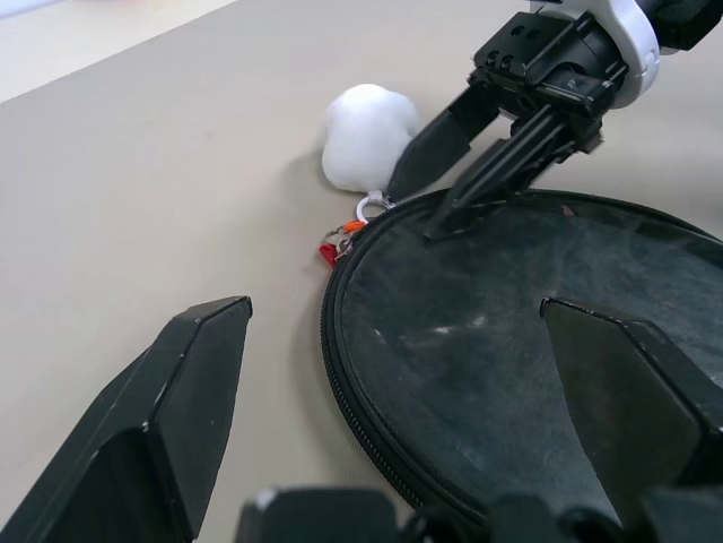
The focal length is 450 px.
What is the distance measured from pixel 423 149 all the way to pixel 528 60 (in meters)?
0.06

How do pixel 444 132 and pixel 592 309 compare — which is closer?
pixel 592 309

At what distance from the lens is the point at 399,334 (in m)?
0.18

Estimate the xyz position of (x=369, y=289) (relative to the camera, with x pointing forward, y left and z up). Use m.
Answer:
(0.191, -0.003, -0.007)

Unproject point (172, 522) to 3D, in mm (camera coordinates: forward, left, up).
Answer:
(66, 28, -37)

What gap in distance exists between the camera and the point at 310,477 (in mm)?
154

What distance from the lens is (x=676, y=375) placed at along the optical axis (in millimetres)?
66

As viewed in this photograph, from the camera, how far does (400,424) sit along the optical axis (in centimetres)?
15.0

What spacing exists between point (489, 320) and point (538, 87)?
0.315 feet

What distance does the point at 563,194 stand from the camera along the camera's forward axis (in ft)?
0.72

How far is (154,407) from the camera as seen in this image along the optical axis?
0.200ft

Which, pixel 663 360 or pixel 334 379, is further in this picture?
pixel 334 379

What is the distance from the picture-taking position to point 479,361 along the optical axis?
173 mm

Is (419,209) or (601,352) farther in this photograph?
(419,209)

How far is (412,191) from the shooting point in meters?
0.23

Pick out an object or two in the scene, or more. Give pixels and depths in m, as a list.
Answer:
- white ball charm (367, 136): 0.229 m

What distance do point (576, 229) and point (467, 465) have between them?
0.13 meters
